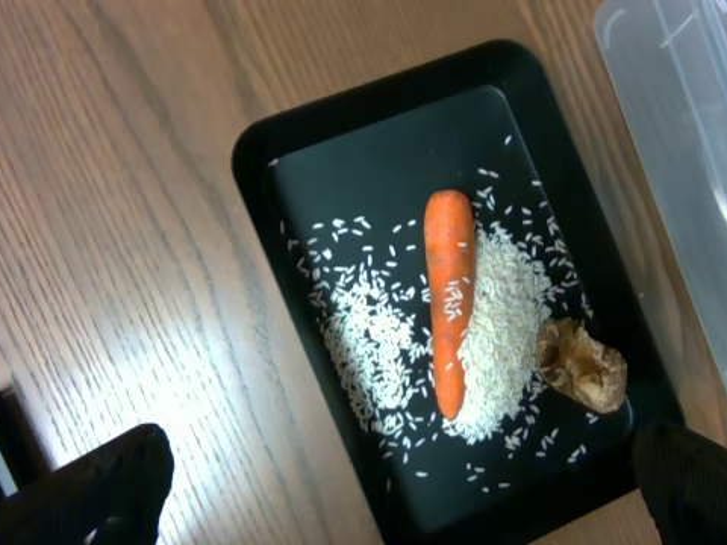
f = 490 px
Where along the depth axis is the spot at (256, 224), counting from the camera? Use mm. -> From the lens, the spot at (256, 224) is about 289 mm away.
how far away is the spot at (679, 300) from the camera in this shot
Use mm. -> The spot at (679, 300) has a depth from the camera of 315 mm.
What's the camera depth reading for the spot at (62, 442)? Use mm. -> The distance between the camera and the spot at (62, 442) comes out to 296 mm.
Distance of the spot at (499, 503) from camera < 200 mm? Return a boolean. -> False
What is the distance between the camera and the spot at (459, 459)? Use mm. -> The scene depth at the spot at (459, 459) is 301 mm.
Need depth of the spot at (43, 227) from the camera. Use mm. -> The spot at (43, 227) is at a depth of 302 mm.
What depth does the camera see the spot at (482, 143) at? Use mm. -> The distance between the camera and the spot at (482, 143) comes out to 311 mm.
